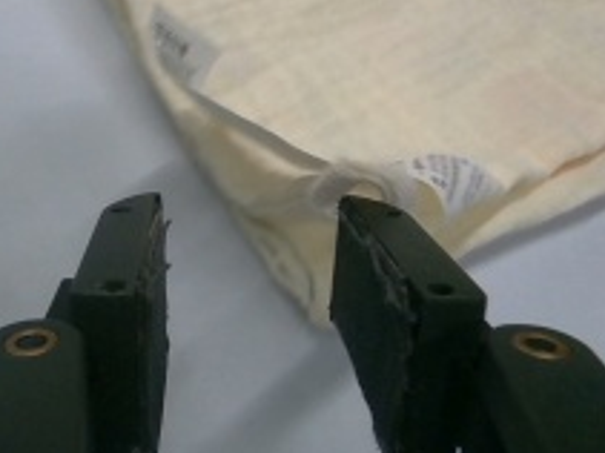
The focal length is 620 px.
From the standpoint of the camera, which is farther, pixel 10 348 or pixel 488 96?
pixel 488 96

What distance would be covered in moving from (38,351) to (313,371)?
0.263 feet

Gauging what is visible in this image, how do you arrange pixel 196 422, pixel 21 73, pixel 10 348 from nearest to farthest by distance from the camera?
pixel 10 348
pixel 196 422
pixel 21 73

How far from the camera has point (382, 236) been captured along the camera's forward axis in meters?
0.097

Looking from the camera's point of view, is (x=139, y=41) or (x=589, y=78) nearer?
(x=139, y=41)

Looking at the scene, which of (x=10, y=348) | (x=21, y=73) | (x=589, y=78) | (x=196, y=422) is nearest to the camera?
(x=10, y=348)

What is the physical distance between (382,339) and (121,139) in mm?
101

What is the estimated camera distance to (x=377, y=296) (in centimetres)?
9.3

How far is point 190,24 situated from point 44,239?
0.082 m

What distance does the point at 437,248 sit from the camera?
3.71 inches

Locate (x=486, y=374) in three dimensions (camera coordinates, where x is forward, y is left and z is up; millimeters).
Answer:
(77, -22, -18)

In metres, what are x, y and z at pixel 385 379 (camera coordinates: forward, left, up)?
(0.089, -0.011, -0.022)

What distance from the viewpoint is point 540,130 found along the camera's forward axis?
0.642 feet

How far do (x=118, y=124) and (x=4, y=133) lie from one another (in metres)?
0.030

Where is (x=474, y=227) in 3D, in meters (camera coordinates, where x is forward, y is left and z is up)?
(0.169, -0.043, -0.001)

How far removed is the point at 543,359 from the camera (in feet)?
0.250

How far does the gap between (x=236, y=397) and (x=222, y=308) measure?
0.021 meters

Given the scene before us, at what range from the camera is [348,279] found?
105 millimetres

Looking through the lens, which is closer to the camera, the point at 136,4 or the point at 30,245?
the point at 30,245

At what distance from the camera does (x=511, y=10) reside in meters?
0.226

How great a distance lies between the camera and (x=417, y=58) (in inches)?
7.95

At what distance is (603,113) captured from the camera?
209 millimetres

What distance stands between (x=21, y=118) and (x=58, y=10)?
0.142 ft
